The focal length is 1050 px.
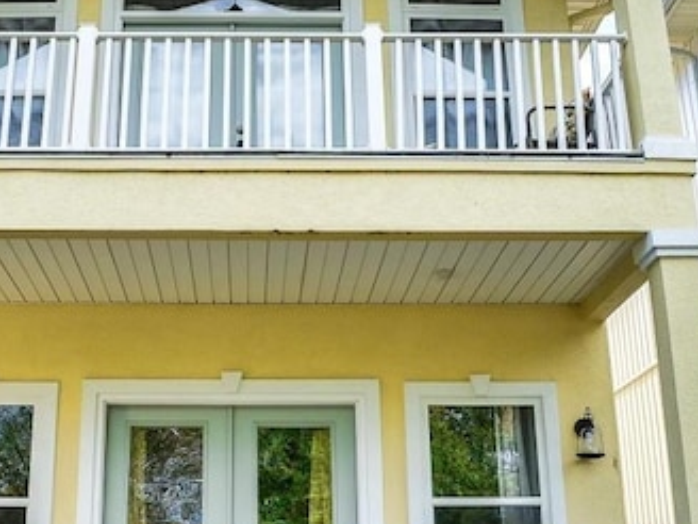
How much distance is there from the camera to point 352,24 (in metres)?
7.67

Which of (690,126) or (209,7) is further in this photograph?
(690,126)

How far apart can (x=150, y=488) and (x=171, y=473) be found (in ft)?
0.56

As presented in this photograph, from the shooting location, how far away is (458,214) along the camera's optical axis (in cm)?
572

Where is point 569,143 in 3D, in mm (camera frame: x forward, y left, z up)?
(7027, -1420, 764)

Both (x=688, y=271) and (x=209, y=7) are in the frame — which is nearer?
(x=688, y=271)

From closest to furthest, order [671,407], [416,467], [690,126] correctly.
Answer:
[671,407] → [416,467] → [690,126]

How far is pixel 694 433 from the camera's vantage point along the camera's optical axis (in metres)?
5.36

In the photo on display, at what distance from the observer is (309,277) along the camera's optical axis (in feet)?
21.8

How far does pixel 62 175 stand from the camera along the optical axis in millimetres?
5564

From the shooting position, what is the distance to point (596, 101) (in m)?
6.31

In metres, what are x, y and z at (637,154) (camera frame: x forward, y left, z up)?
(5.87, -1.55, 0.58)

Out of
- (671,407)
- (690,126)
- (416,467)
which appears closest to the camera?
(671,407)

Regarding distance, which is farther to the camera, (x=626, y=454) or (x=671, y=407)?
(x=626, y=454)

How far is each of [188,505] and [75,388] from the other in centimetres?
109

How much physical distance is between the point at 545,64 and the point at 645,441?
4.27 metres

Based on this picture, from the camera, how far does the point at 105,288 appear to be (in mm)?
6781

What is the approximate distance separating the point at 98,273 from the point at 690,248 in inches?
135

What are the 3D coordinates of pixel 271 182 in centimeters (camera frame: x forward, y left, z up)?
(569, 42, 43)

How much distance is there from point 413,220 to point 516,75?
1.13 m

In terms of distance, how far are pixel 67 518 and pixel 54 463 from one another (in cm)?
37

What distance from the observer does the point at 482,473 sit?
7123 millimetres

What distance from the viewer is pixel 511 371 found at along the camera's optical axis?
7288 millimetres
